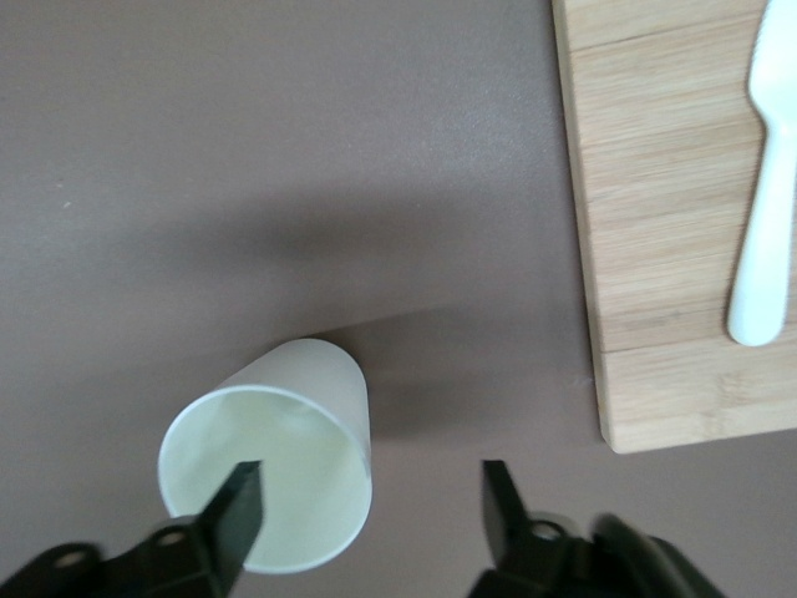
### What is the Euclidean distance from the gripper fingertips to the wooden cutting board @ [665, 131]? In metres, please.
0.182 m

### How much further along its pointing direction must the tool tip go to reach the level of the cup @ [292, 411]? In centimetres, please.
8.6 cm

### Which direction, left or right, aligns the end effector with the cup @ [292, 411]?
Left

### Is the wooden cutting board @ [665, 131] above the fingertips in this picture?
Yes

